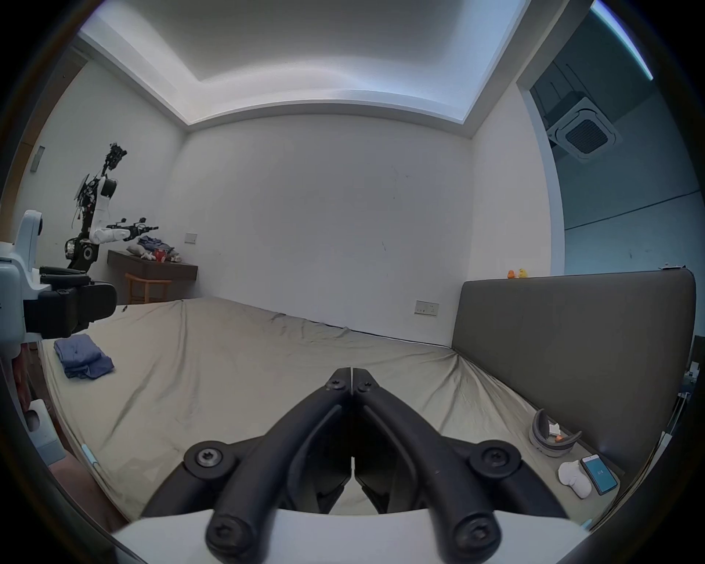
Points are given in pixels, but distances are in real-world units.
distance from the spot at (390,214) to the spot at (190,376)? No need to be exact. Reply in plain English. The vector from the spot at (390,214) to the spot at (190,376) has a length of 1.5 metres.
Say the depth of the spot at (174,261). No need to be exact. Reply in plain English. The spot at (174,261) has a depth from the camera of 1.4 metres.
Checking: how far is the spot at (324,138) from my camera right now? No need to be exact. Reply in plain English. From the look of it, the spot at (324,138) is 1.5 metres from the camera.
